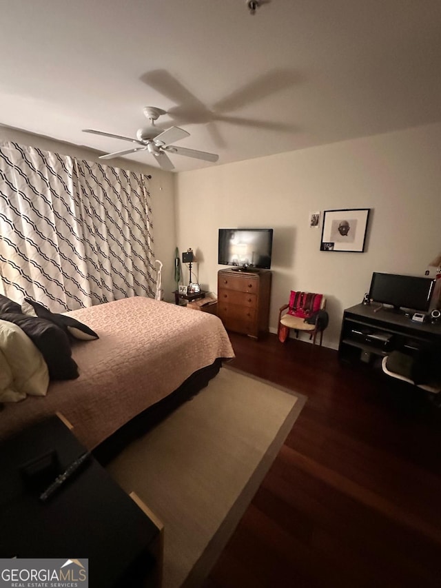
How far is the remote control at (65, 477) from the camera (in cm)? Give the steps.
Edges: (40, 500), (90, 453)
Real span parallel to the image plane ≈ 26.7 cm
Span in pixels = √((90 - 40)² + (500 - 453)²) = 69 px
Focal length ≈ 240 px
Distance = focal length · real span / span in pixels = 240 · 26.7 / 69 = 92.9 cm
